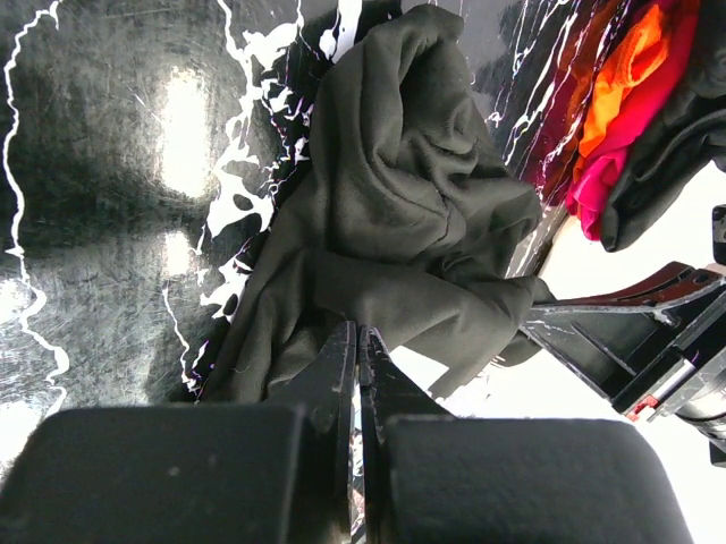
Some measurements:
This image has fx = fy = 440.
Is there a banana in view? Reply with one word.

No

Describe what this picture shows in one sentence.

A gripper is over a crumpled dark cloth on a shiny black surface with white marble-like veins, with more colourful fabric at the upper right and another mechanical arm at the right.

Give me the direct distance from the dark t-shirt at (x=397, y=193) to the point at (x=92, y=138). I need it in inches.

Around 3.8 inches.

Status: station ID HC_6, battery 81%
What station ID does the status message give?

The station ID is HC_6.

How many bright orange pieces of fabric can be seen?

There is one bright orange piece of fabric.

